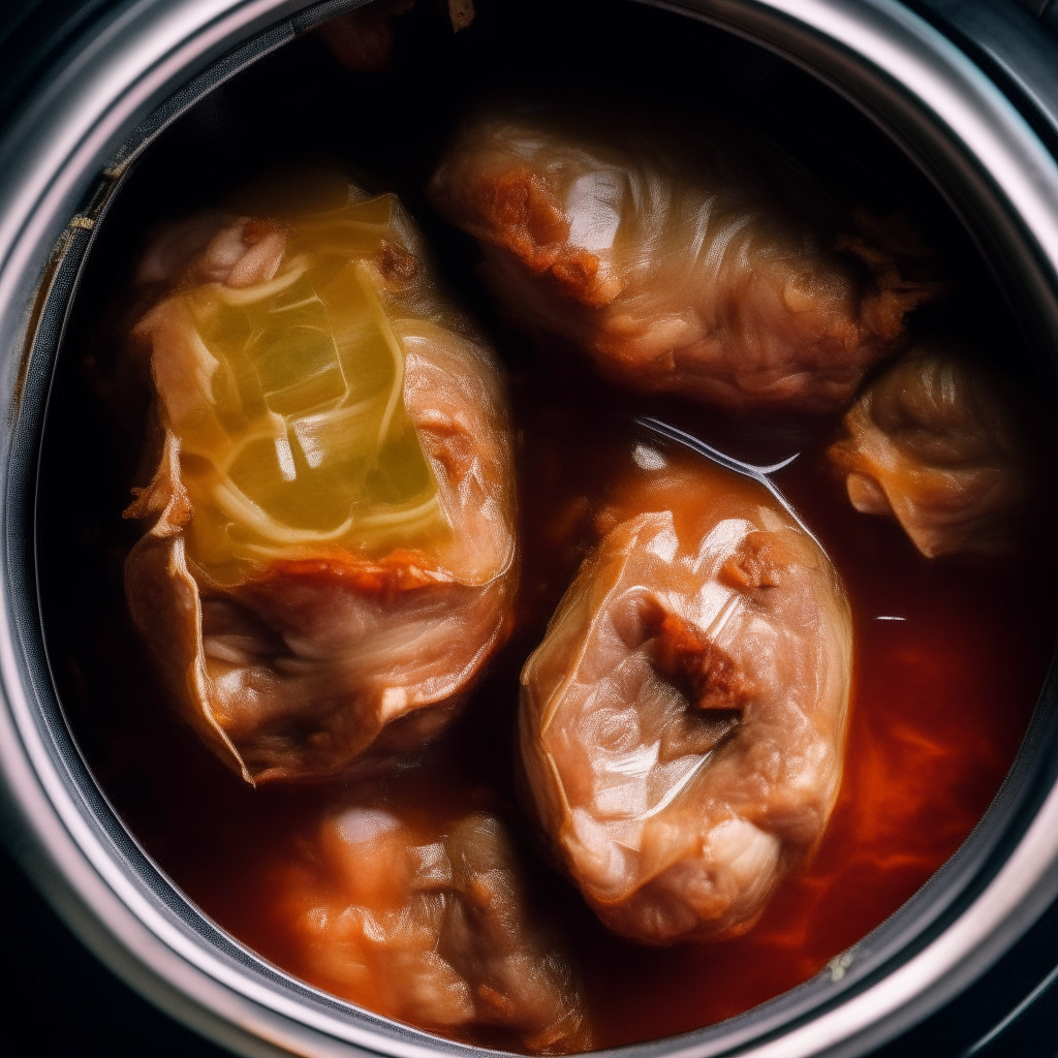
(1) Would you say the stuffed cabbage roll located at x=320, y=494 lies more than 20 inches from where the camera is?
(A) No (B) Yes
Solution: (A)
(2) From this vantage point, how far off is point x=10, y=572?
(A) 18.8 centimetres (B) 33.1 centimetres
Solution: (B)
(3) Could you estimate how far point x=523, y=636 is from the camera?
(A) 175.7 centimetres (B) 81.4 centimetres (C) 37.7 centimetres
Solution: (C)
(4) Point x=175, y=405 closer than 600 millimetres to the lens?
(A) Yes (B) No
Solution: (A)
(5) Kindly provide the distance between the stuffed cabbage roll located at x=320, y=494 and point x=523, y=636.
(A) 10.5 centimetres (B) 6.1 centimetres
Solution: (B)
